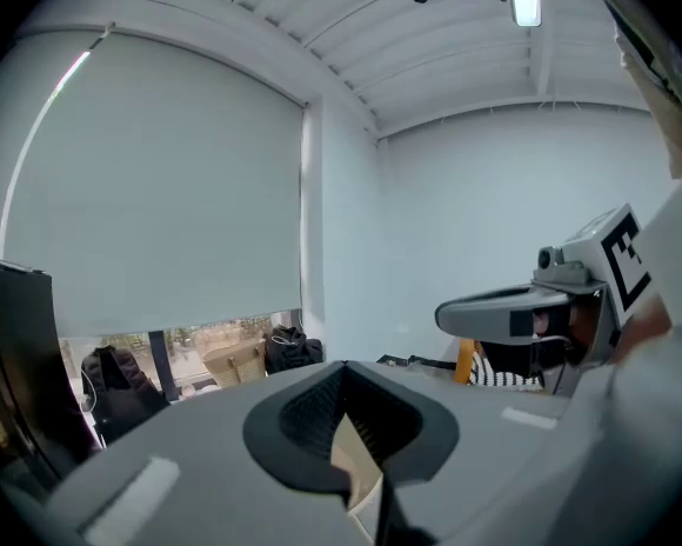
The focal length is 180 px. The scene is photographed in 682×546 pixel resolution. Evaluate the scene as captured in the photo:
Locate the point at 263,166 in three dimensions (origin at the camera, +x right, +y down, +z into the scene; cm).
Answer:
(-52.7, -72.5, 106.0)

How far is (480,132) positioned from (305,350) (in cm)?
264.4

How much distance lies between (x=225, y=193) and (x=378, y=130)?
196.3cm

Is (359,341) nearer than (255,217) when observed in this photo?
No

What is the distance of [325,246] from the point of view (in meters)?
1.202

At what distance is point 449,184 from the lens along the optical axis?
1.578 metres

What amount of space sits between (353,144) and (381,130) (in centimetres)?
67.0

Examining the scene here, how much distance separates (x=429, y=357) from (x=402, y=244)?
1302 millimetres

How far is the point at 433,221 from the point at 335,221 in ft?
3.615

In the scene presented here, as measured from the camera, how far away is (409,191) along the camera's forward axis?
1836mm

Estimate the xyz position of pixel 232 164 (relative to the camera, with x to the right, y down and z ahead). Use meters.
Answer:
(-0.660, -0.658, 0.889)

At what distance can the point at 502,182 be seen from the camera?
1.258 metres

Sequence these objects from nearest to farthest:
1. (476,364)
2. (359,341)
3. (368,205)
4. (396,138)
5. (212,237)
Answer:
1. (212,237)
2. (476,364)
3. (359,341)
4. (368,205)
5. (396,138)

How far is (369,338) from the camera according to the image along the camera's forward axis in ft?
5.381

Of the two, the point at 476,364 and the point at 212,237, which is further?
the point at 476,364

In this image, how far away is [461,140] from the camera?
1.443 meters

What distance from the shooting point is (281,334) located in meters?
1.042

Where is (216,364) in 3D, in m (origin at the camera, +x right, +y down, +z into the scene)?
(-0.606, 0.441, 0.712)

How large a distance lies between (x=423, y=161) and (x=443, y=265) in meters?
1.198

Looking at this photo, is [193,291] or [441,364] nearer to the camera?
[193,291]

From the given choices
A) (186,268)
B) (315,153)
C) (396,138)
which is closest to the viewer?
(186,268)

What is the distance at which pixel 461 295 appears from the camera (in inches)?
61.12

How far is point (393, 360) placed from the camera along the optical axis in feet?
6.115
